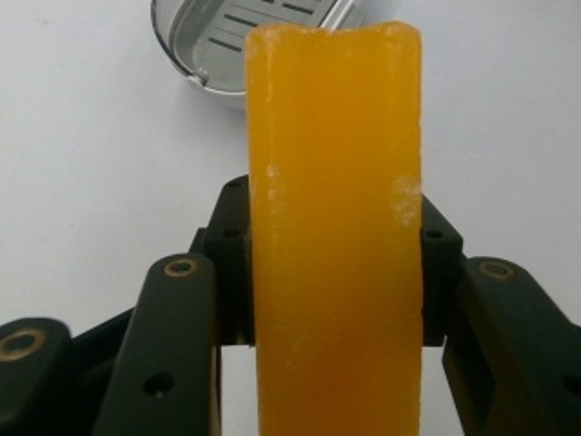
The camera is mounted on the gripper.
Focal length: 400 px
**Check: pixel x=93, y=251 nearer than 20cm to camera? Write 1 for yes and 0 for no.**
0

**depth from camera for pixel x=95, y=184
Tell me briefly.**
Close to 24.5cm.

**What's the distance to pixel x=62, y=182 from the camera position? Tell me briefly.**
Depth: 24.7cm.

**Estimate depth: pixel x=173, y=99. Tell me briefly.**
Maybe 24.8cm.

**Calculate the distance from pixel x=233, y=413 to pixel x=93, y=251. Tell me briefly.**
12.6cm

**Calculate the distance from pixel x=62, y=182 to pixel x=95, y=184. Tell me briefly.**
About 2.2cm, straight-line.

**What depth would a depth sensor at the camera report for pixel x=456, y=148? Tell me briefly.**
About 22.5cm from the camera.

